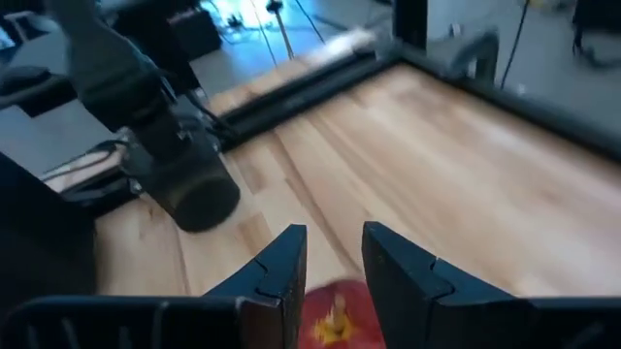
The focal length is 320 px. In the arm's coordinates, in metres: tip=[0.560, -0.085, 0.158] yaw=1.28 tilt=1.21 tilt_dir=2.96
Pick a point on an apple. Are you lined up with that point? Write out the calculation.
Apple: at (335, 315)
Spot straight below the gripper: (370, 324)
Gap right in the image ~ -0.019 m
Gap up in the image ~ 0.007 m
Image right, in the arm's axes = (cos(yaw), sin(yaw)) = (cos(1.28), sin(1.28)) = (0.287, 0.958)
Image up, in the arm's axes = (-sin(yaw), cos(yaw)) = (-0.958, 0.287)
Move = gap right * image right + gap up * image up = -0.019 * (0.287, 0.958) + 0.007 * (-0.958, 0.287) = (-0.012, -0.016) m
New position = tip + move = (0.560, -0.085) + (-0.012, -0.016) = (0.548, -0.101) m
Length of the move = sqrt((-0.012)**2 + (-0.016)**2) = 0.02000 m
Lined up (within 0.02 m)? 0.02000 >= 0.02, so no
